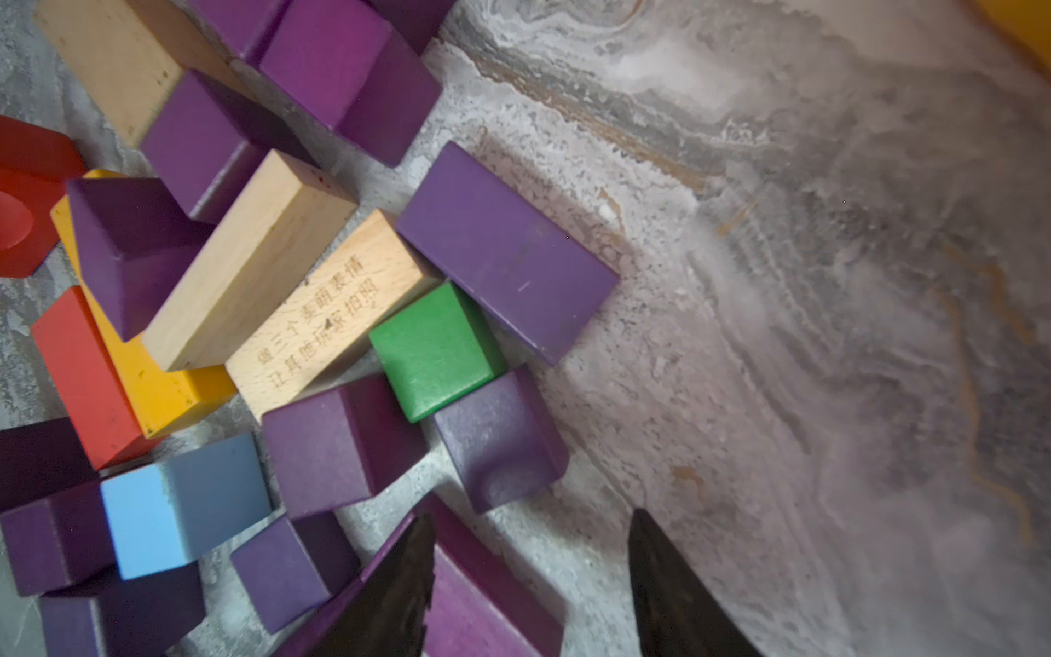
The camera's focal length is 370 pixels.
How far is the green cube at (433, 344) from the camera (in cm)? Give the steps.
True size ≈ 2.9 cm
Endpoints: (411, 304), (462, 396)
Size in pixels = √((462 − 411)² + (396 − 304)²) = 105 px
Depth = focal length × true size / size in pixels = 370 × 2.9 / 105 = 10.2 cm
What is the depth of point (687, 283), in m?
0.105
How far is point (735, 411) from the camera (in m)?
0.104
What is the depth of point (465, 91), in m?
0.118
